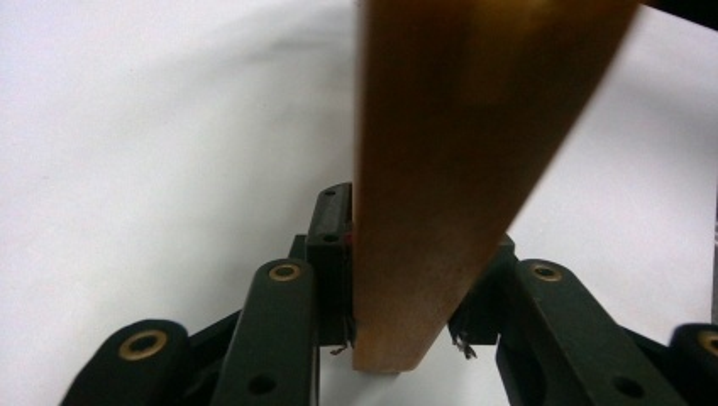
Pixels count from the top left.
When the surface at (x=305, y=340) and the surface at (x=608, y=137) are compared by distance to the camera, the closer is the surface at (x=305, y=340).
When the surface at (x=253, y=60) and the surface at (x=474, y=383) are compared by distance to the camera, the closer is the surface at (x=474, y=383).
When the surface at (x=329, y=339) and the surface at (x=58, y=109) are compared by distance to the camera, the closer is the surface at (x=329, y=339).
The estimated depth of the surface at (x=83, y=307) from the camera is 4.8 inches.
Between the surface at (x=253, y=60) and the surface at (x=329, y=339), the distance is 7.0 inches.
